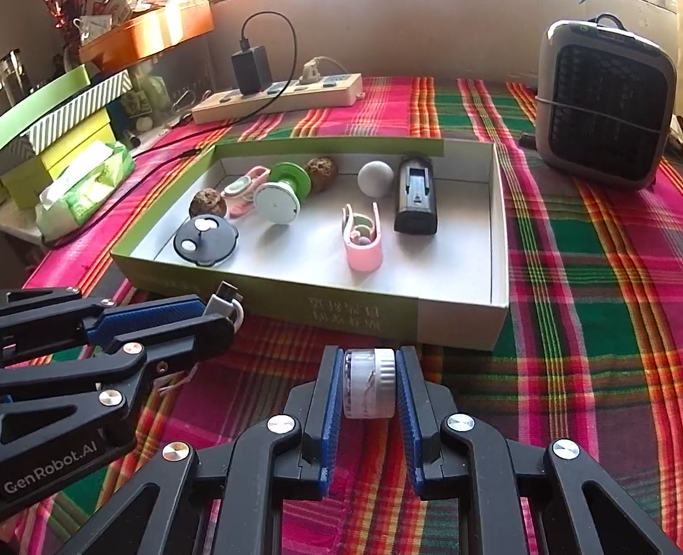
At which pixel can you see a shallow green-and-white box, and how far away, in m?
[457, 325], 0.141 m

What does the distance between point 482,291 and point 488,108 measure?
0.29 meters

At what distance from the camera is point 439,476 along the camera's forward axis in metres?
0.07

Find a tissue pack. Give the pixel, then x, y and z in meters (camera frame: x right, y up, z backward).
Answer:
(80, 185), at (-0.301, 0.102, -0.304)

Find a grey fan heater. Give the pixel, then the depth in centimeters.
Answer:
[604, 101], 17.4 centimeters

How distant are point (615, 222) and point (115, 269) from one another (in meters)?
0.39

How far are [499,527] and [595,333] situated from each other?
142 millimetres

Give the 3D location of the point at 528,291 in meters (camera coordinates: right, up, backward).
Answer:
(0.101, -0.008, -0.169)

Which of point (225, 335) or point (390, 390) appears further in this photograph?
point (225, 335)

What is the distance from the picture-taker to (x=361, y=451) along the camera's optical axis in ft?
0.43

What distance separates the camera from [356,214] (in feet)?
0.69

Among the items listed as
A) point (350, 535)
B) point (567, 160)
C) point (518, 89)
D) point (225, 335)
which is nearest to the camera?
point (350, 535)

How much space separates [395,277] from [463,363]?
6.3cm

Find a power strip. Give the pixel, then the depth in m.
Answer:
(316, 97), 0.395 m

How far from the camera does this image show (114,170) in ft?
1.11

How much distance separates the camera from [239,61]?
1.312 feet

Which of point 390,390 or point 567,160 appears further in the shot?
point 567,160

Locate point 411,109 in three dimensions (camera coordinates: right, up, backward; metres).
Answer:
(0.079, 0.197, -0.366)

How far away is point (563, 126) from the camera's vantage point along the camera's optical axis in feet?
0.68

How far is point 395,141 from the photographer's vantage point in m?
0.23

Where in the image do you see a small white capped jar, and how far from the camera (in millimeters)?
[368, 381], 112 millimeters

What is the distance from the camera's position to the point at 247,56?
0.39 metres
